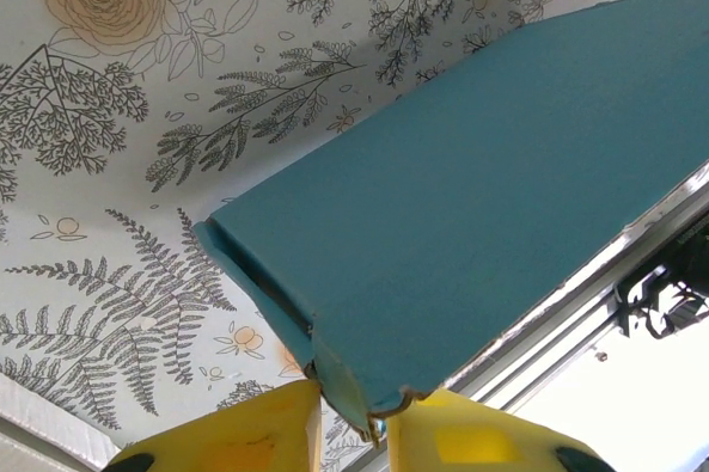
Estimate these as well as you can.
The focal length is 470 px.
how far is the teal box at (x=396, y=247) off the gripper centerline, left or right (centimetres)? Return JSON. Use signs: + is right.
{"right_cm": 1.0}
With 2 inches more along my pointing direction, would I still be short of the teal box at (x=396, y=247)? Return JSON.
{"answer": false}
